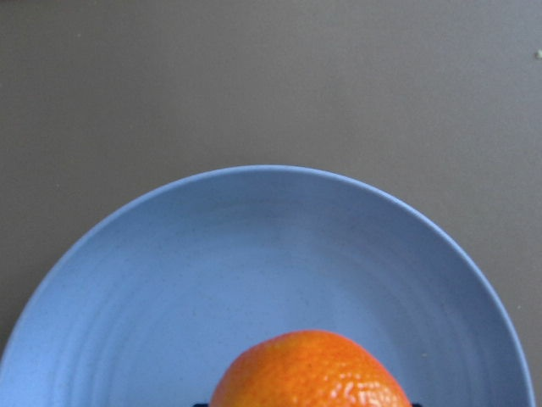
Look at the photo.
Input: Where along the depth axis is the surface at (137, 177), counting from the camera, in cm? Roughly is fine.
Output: 19 centimetres
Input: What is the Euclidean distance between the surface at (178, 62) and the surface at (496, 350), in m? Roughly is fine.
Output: 0.20 metres
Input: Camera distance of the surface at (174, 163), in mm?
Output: 194 millimetres
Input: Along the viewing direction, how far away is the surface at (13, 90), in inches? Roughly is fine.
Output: 8 inches
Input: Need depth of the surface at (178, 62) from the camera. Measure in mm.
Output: 197 millimetres
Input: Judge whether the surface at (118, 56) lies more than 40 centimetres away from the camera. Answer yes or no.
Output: no
